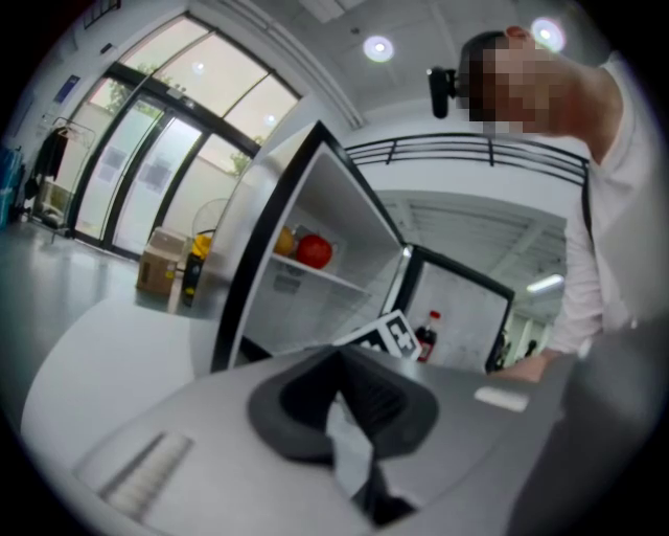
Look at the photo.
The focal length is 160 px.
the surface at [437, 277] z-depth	40.4 cm.
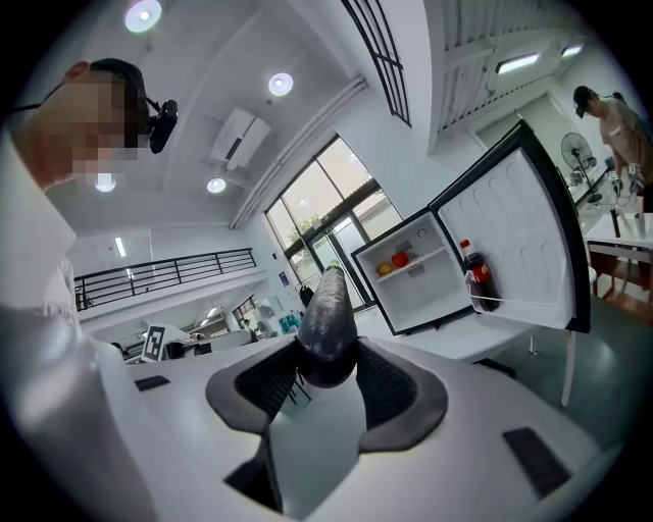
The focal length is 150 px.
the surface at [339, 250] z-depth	397.2 cm.
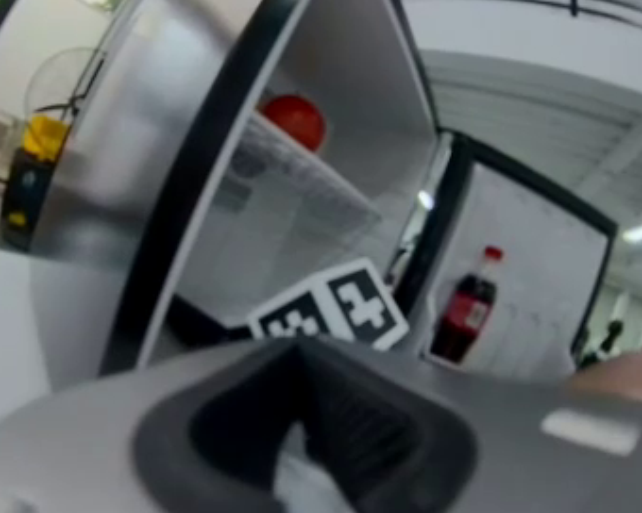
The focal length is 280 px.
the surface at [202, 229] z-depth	38.6 cm.
